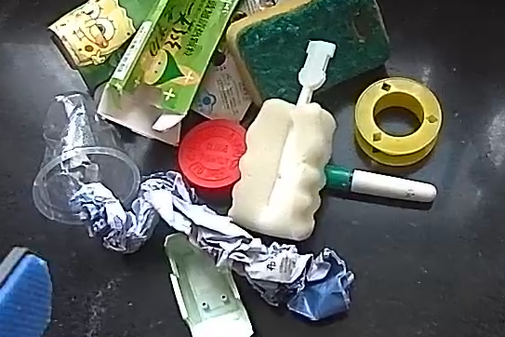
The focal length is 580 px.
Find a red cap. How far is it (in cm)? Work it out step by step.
Location: (211, 149)
Edge pixels: (211, 120), (211, 191)
Size in pixels = 191 - 120 = 71 px
Real size: about 4.7 cm
Distance = focal length * real size / size in pixels = 580 * 4.7 / 71 = 38.4 cm
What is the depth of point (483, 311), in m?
0.308
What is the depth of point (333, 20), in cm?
36.6
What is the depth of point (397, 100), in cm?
37.5
